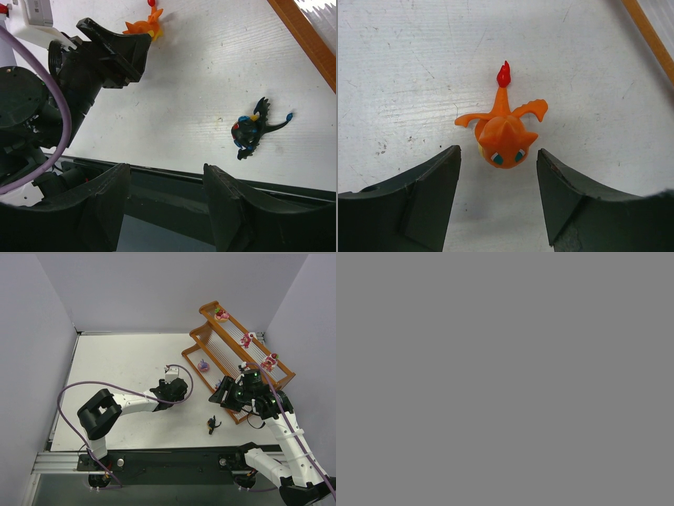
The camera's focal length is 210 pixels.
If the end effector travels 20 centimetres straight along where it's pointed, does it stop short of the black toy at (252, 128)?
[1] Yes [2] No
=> [2]
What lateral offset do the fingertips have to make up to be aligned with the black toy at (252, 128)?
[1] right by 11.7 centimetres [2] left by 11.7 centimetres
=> [1]
